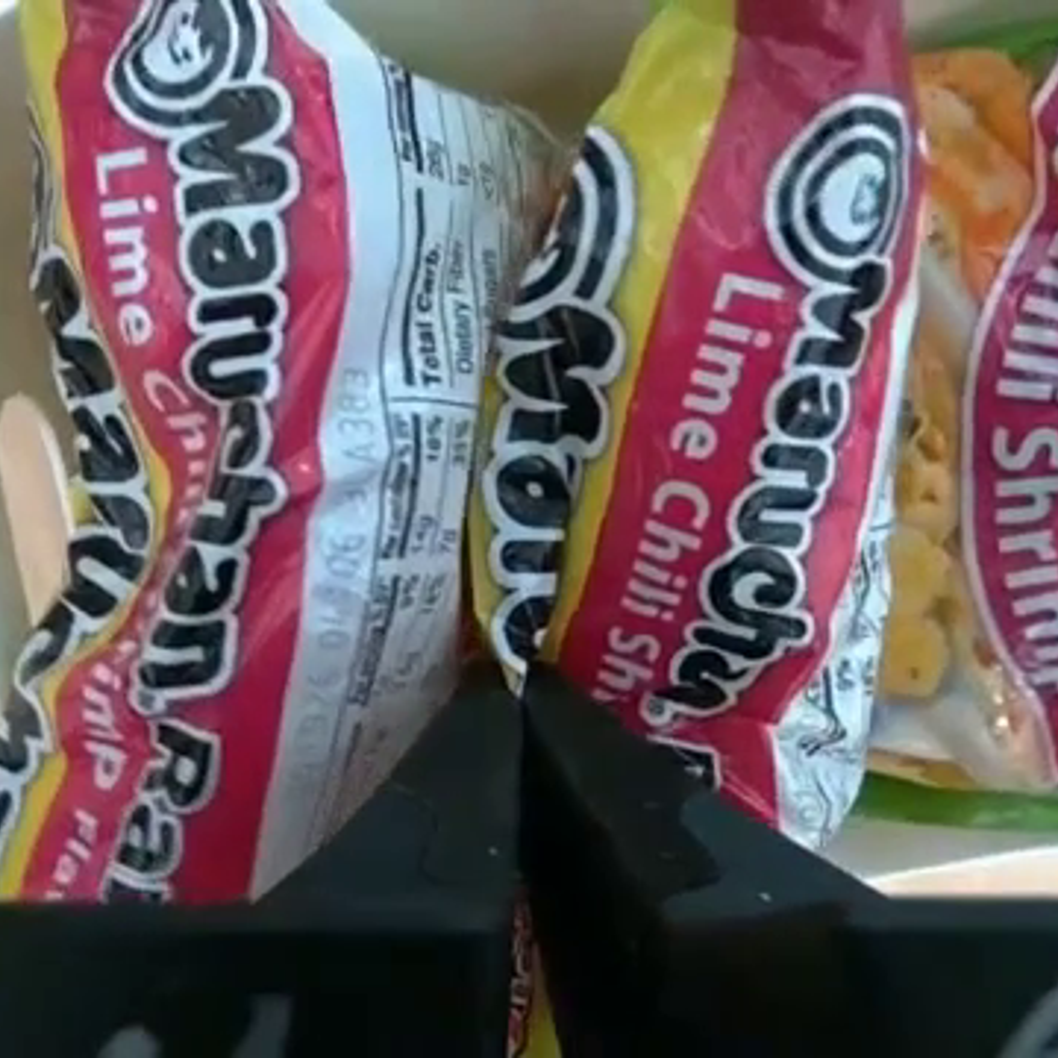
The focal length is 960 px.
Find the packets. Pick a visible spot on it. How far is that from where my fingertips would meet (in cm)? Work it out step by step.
Where the fingertips would meet: pixel (524, 697), depth ≈ 10.9 cm
Packets: pixel (733, 386), depth ≈ 9.7 cm
Forward = object depth - fingertip depth = 9.7 - 10.9 = -1.2 cm
Right of the fingertips ≈ 2.0 cm
Down from the fingertips ≈ -3.4 cm
Distance = √(forward² + right² + down²) = √((-1.2)² + 2.0² + (-3.4)²) = 4.1 cm
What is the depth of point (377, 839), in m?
0.065
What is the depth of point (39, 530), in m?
0.194
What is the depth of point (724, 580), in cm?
10.1
